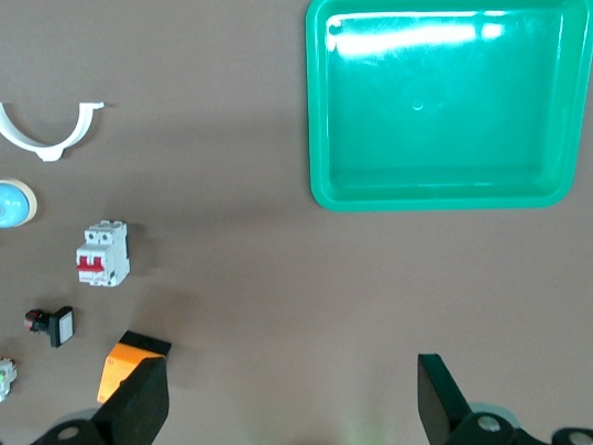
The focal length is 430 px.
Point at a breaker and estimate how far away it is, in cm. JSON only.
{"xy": [101, 258], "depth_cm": 52.7}
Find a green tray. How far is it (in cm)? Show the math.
Position in the image: (448, 87)
Endpoints: (308, 99), (585, 93)
Size in the image = sqrt((585 - 308)^2 + (99 - 93)^2) = 277 px
True size: about 33.2 cm
Distance = focal length * true size / size in the image = 430 * 33.2 / 277 = 51.5 cm
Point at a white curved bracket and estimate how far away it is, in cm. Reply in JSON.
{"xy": [50, 153], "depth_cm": 53.9}
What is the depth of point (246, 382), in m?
0.658
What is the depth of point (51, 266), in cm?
60.2
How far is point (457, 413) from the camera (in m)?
0.113
